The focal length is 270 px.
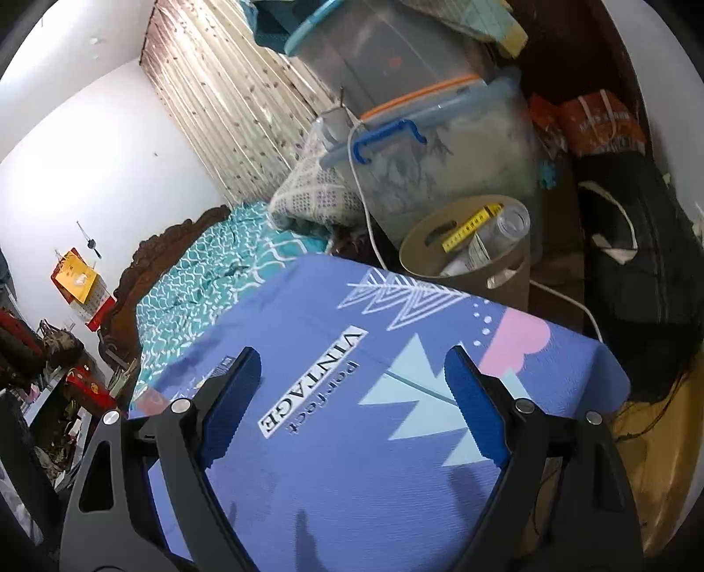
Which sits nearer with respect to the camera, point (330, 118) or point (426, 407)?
point (426, 407)

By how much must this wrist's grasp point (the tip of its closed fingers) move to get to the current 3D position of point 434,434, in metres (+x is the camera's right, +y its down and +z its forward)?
(0.059, 0.073, 0.039)

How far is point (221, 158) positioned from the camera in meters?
1.897

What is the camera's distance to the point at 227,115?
148.8cm

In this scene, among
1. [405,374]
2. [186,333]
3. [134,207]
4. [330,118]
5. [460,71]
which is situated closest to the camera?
[405,374]

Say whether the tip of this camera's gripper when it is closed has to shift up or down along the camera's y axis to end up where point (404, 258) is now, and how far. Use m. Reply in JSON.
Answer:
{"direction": "up", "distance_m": 0.078}

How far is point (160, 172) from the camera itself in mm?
1847

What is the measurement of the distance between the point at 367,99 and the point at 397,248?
376 mm

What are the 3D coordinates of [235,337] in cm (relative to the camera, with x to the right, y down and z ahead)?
(-24.4, 11.3, 53.1)

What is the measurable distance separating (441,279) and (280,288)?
0.376 m

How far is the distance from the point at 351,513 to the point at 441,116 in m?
0.500

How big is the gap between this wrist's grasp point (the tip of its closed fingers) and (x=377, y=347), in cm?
15.4

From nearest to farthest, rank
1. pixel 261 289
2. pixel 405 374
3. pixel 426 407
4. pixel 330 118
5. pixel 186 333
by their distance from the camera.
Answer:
1. pixel 426 407
2. pixel 405 374
3. pixel 330 118
4. pixel 261 289
5. pixel 186 333

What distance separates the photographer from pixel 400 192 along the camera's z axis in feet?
1.753

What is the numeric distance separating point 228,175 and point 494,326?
2.399m

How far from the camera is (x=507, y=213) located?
10.76 inches

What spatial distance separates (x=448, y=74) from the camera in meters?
0.352

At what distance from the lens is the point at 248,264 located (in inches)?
43.47

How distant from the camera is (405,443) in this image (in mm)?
176

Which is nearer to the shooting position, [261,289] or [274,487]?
[274,487]

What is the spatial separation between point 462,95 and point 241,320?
629 mm

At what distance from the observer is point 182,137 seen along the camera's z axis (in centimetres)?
193.5

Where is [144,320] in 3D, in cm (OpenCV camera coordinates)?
(-150.5, 26.5, 154.7)

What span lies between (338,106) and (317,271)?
1.221ft

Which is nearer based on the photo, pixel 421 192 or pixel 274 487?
pixel 274 487

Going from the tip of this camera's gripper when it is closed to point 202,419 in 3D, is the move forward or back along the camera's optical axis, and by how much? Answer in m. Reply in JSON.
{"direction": "back", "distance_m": 0.064}

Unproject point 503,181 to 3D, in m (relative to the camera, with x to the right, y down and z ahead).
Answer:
(0.265, -0.178, 0.397)
